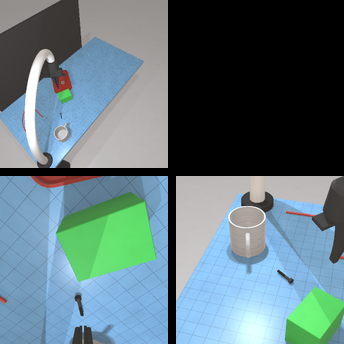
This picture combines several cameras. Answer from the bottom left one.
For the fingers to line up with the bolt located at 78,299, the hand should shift 1.1 cm left.
